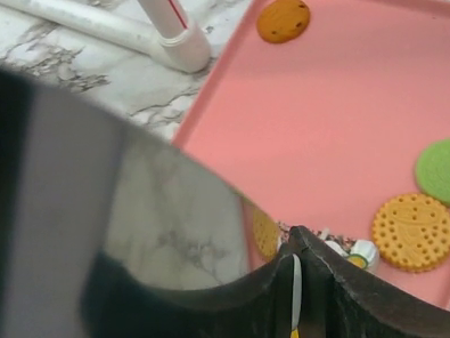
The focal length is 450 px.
Question: Which is nearer to bumping into the bottom border of the picture: the orange cookie or the dotted orange biscuit?
A: the dotted orange biscuit
B: the orange cookie
Answer: A

Question: If a pointer moved straight across the picture from right to left, would it pass the orange cookie before the dotted orange biscuit?
A: yes
B: no
Answer: B

Question: If you cut the photo in half but wanted to keep the dotted orange biscuit, which half would you throw away, right or left?
A: left
B: right
Answer: A

Question: After a quarter turn to the left, which edge would the pink tray located at 386,97 be closer to, the top or bottom?
A: top
B: bottom
Answer: A

Question: In a coordinate system for this image where y increases upward, would the orange cookie get a lower y value than the dotted orange biscuit?
A: no
B: yes
Answer: A

